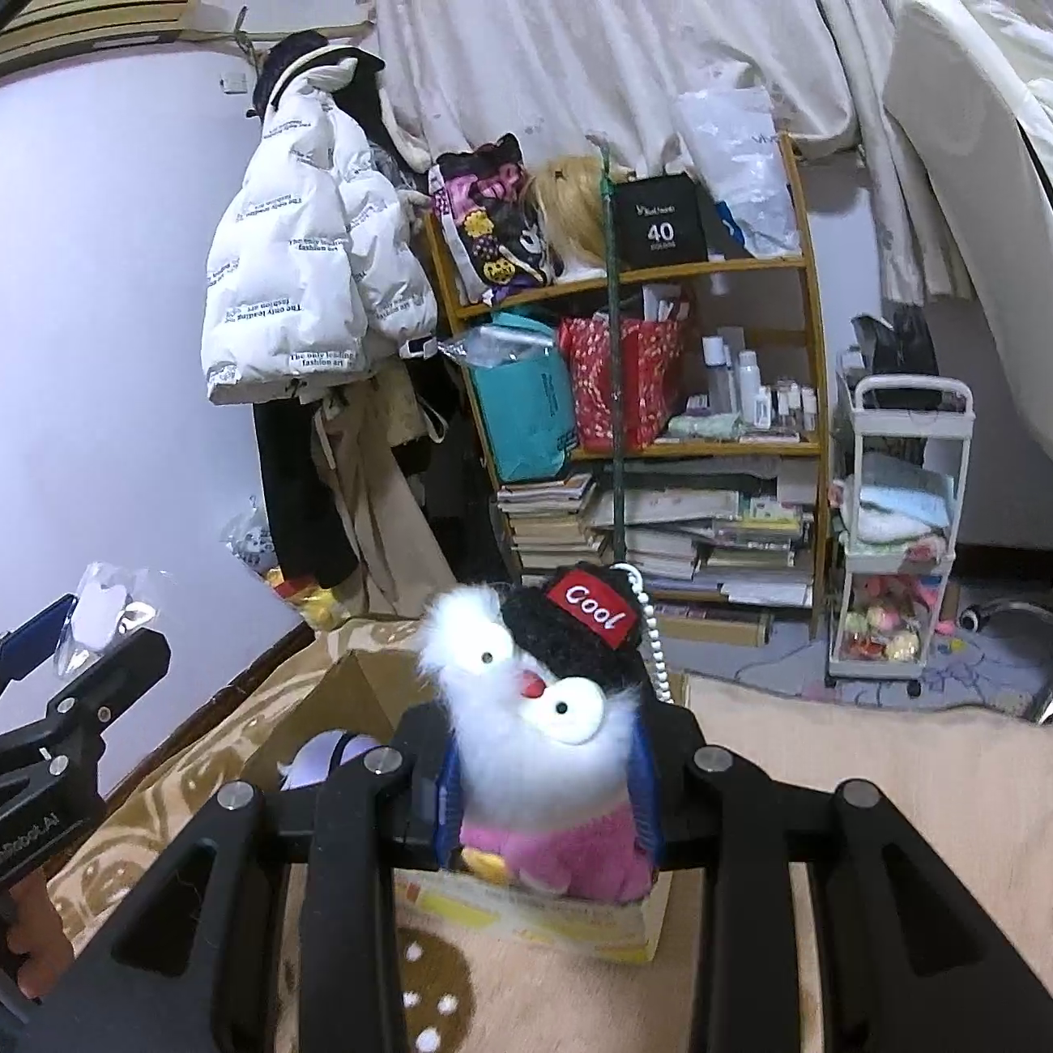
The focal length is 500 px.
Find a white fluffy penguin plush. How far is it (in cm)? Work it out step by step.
Position in the image: (542, 678)
Opposite edges: (451, 719), (650, 683)
Span in pixels = sqrt((650 - 451)^2 + (719 - 683)^2) = 202 px
True span ≈ 4.2 cm
Distance from the camera = focal length * true span / span in pixels = 500 * 4.2 / 202 = 10.4 cm
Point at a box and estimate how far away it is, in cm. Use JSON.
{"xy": [659, 224], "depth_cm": 70.4}
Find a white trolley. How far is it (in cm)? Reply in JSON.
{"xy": [866, 560], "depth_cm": 66.9}
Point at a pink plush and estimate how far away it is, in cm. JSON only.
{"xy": [596, 861], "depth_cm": 15.8}
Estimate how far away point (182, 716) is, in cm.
97.5
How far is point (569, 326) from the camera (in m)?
0.855
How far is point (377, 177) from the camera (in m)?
0.744
